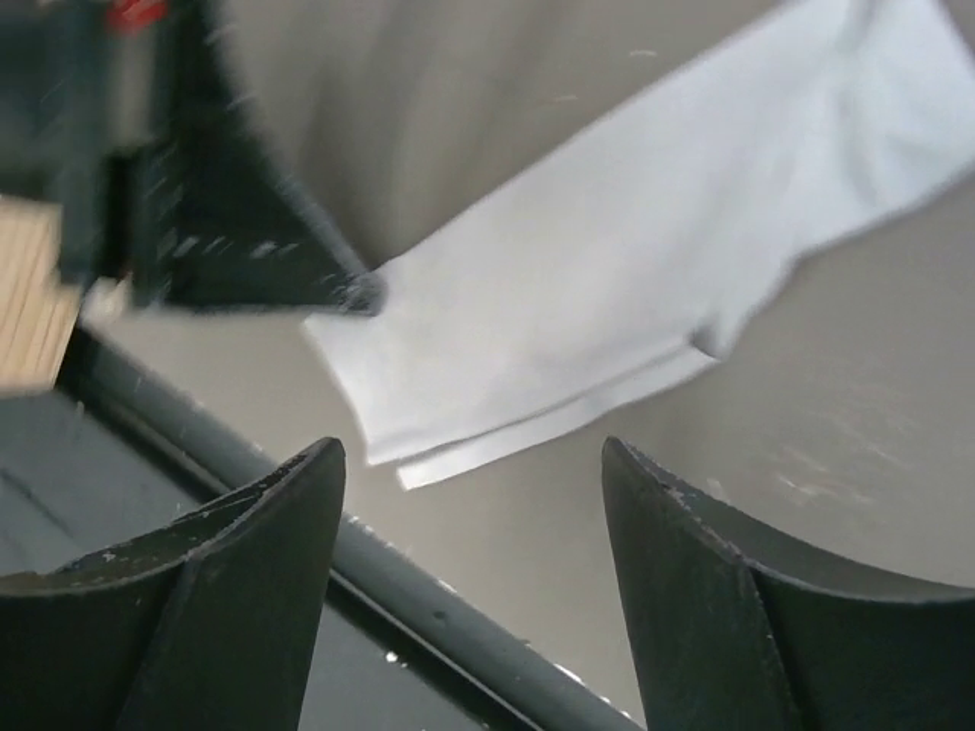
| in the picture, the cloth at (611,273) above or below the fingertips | above |
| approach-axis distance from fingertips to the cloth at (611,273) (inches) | 3.1 |
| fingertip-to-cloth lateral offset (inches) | 1.9 right |
